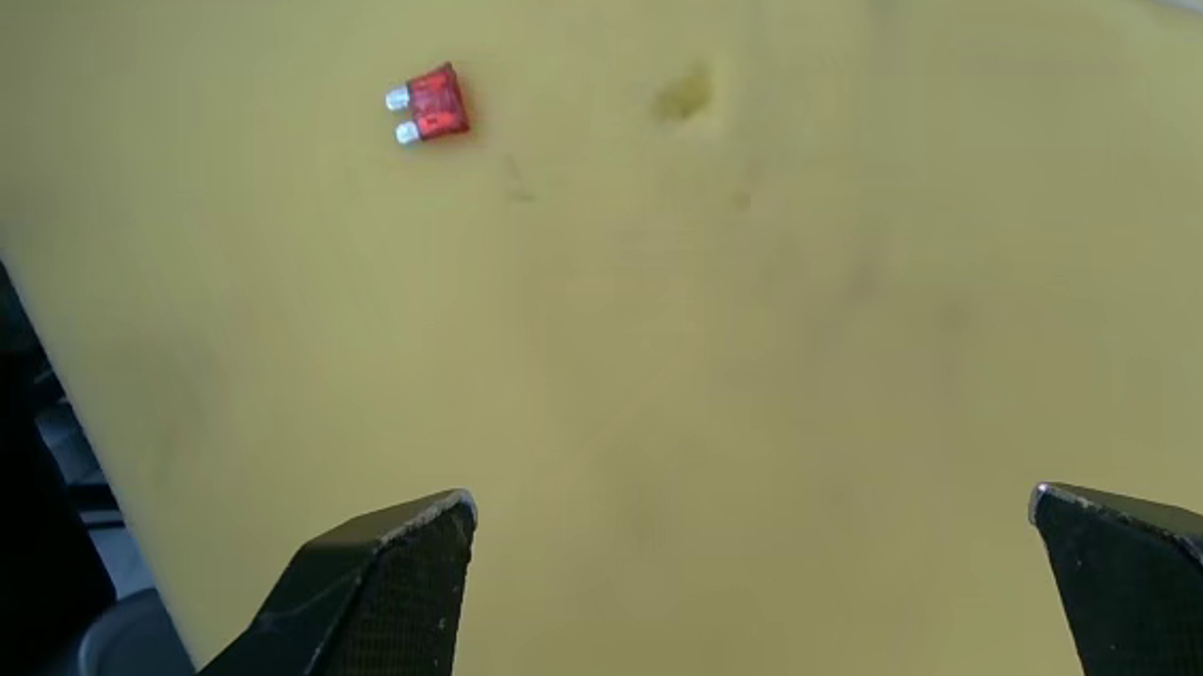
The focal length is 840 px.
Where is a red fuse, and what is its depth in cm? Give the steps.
Pixel: (431, 103)
Opposite edges: (419, 78), (434, 140)
Size in the image = sqrt((434 - 419)^2 + (140 - 78)^2) = 64 px
Real size ≈ 1.6 cm
Distance from the camera = focal length * real size / size in the image = 840 * 1.6 / 64 = 21.0 cm
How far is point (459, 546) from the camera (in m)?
0.100
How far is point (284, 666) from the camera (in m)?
0.062
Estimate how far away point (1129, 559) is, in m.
0.082
